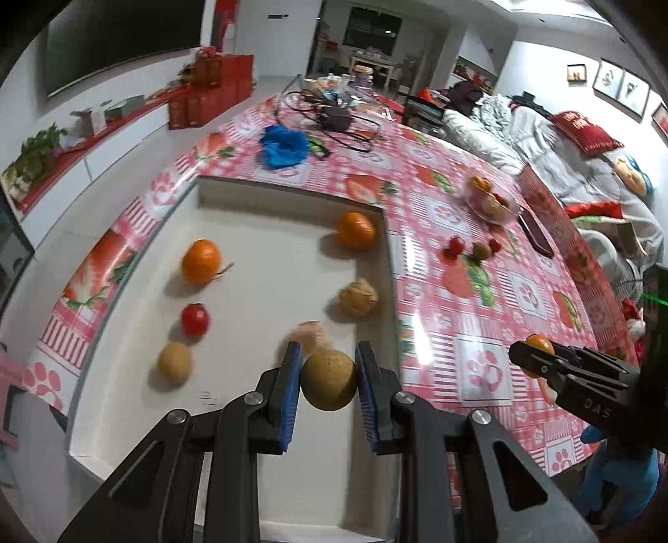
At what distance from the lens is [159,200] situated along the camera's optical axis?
0.226 metres

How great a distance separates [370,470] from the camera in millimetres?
137

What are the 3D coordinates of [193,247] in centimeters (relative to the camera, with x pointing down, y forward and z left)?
(-2.9, 17.5, 10.2)

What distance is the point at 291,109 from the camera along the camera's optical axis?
52.4cm

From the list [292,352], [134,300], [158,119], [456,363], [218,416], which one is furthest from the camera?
[158,119]

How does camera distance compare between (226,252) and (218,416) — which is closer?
(218,416)

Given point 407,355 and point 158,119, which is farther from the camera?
point 158,119

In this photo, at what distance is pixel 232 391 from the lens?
15.2cm

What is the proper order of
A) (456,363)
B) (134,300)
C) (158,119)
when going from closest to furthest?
(134,300)
(456,363)
(158,119)

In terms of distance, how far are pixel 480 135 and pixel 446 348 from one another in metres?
2.048

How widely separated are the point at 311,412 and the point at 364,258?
153 mm

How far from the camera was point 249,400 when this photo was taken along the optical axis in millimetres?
75

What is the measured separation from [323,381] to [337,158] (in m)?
0.378

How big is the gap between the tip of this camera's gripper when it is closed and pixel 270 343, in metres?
0.064

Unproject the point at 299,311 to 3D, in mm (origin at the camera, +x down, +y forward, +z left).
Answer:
(21, 201, 22)

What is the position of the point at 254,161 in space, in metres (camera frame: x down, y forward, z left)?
(-0.183, 0.335, 0.107)

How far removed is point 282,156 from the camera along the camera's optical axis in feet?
1.112

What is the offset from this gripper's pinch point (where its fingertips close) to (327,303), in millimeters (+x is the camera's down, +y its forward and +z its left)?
(-20, 80, 0)

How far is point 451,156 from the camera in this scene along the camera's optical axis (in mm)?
548

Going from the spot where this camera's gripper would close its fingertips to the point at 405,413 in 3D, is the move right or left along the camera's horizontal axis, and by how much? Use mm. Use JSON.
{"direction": "right", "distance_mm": 24}

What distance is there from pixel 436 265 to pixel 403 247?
4.3cm

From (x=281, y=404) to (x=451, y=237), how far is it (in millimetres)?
287

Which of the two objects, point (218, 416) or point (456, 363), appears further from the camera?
point (456, 363)

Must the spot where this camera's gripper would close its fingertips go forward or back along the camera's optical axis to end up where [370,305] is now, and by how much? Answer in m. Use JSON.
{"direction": "forward", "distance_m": 0.066}

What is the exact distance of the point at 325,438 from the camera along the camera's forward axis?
0.146 meters

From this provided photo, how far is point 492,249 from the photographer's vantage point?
1.026 ft

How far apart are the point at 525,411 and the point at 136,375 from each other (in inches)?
13.59
